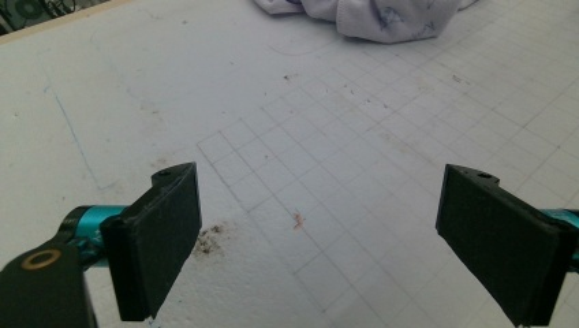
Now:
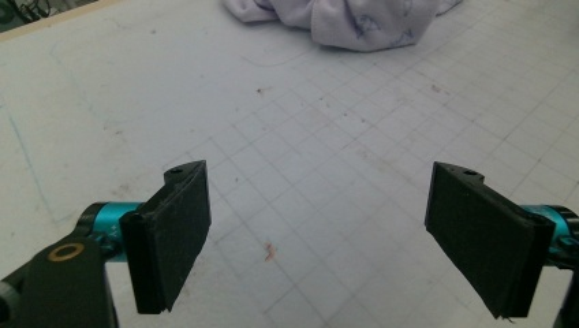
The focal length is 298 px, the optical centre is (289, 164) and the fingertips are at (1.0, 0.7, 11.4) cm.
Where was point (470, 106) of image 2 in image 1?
[490, 95]
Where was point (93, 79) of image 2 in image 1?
[130, 64]
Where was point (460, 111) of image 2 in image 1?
[481, 100]
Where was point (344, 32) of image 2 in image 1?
[368, 23]
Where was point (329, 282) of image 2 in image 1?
[354, 249]
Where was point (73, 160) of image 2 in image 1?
[114, 136]
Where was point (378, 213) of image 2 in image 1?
[401, 190]
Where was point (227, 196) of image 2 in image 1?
[257, 171]
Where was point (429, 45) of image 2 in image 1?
[450, 38]
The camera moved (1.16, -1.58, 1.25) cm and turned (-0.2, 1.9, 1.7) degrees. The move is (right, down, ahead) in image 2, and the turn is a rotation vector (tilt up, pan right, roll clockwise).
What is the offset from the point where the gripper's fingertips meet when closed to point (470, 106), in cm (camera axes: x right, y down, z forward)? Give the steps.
Match in image 1: (490, 95)
Lens distortion: small, but the shift is too small to rely on once the turn is undone
Estimated depth ≈ 23.2 cm
Right of the camera = (x - centre x) · depth / focal length = (470 - 289) · 23.2 / 298 = 14.1 cm
Down from the camera = (y - centre y) · depth / focal length = (106 - 164) · 23.2 / 298 = -4.5 cm
From the fingertips = (right, down, depth) - fingertips = (14.1, -4.5, 23.2) - (1.0, 0.7, 11.4) = (13.1, -5.2, 11.8) cm
Would closing now pinch that exact spot? no
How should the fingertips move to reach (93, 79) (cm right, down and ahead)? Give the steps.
Match in image 1: (130, 64)
Lens distortion: small
With the camera's turn undone = (130, 64) rotated by (0.2, -1.9, -1.7) degrees = (114, 66)
Shift in x = 114 - 93 = 21 px
Pixels from centre = 114 - 289 = -175 px
Depth = (focal length · move right - pixels from centre · move ahead) / shift = (298 · 1.16 - (-175) · 1.25) / 21 = (345.68 - (-218.75)) / 21 = 564.43 / 21 = 26.9 cm
Right of the camera ≈ -17.9 cm
Down from the camera ≈ -7.7 cm
From the fingertips = (right, down, depth) - fingertips = (-17.9, -7.7, 26.9) - (1.0, 0.7, 11.4) = (-18.9, -8.4, 15.5) cm
Would closing now pinch that exact spot? no
